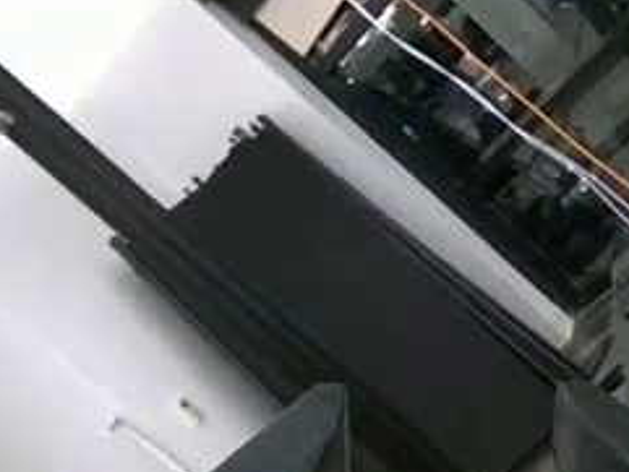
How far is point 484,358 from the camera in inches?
135.86

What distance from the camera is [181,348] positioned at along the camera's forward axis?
3.50 m

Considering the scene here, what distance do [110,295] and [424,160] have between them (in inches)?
61.71

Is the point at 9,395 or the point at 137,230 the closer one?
the point at 137,230

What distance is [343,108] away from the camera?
3990 millimetres

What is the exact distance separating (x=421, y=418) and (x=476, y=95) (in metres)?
1.51

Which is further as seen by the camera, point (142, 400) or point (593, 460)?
point (142, 400)

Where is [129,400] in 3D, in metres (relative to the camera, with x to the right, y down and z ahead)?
(-0.688, 0.619, 3.209)

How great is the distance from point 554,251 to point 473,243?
428 millimetres

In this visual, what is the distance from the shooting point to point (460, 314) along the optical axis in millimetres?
3494

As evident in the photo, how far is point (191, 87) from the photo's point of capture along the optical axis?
382.9 cm

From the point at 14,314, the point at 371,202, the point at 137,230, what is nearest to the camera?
the point at 137,230

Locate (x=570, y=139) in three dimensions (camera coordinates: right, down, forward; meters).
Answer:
(1.166, -0.438, 3.786)

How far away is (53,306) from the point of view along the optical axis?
329.3 centimetres

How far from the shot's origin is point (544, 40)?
3.75 m

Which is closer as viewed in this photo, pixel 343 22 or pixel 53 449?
pixel 53 449

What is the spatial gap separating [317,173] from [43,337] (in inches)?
51.94

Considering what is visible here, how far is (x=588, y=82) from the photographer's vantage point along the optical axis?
372.2 centimetres

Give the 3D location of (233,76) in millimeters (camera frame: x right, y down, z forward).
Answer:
(-348, -699, 3804)

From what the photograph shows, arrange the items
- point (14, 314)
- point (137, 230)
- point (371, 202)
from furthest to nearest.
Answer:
point (371, 202)
point (14, 314)
point (137, 230)

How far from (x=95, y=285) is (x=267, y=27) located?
4.754 feet

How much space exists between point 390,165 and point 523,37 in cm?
82.8

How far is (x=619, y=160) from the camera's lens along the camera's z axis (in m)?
3.73
